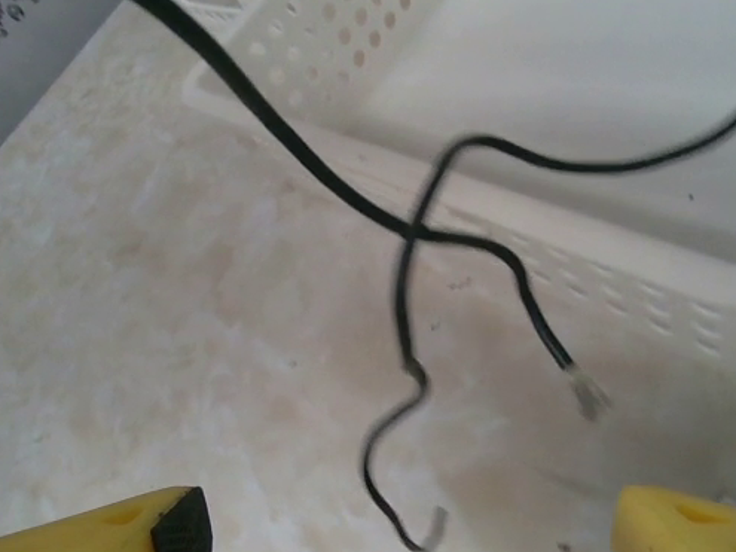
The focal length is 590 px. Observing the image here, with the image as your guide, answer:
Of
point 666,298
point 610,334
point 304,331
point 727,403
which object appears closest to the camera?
point 666,298

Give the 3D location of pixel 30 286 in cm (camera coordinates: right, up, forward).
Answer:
(-22.7, -0.7, 40.8)

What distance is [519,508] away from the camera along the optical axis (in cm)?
19.2

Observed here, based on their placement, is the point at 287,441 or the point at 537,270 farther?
the point at 287,441

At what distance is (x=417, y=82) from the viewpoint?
1.055ft

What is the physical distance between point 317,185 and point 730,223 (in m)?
0.193

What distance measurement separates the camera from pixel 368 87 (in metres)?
0.332

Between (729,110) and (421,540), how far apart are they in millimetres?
205

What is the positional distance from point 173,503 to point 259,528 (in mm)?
165

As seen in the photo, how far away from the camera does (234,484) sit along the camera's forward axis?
0.250 metres

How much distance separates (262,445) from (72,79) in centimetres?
45.1

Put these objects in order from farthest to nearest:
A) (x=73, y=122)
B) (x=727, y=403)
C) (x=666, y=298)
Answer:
1. (x=73, y=122)
2. (x=727, y=403)
3. (x=666, y=298)

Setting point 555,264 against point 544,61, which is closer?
point 555,264

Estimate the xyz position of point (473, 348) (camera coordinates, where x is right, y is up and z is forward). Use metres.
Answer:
(0.042, -0.029, 0.229)

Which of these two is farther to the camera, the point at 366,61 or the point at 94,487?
the point at 366,61

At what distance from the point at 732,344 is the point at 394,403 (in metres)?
0.124

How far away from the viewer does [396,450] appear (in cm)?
22.3

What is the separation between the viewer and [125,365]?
0.321 metres

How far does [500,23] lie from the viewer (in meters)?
0.315

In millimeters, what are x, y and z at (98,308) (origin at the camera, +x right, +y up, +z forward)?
(-160, -20, 359)

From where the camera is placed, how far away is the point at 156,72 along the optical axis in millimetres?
482

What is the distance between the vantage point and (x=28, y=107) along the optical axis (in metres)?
0.619

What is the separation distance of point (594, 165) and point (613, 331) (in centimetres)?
7.5
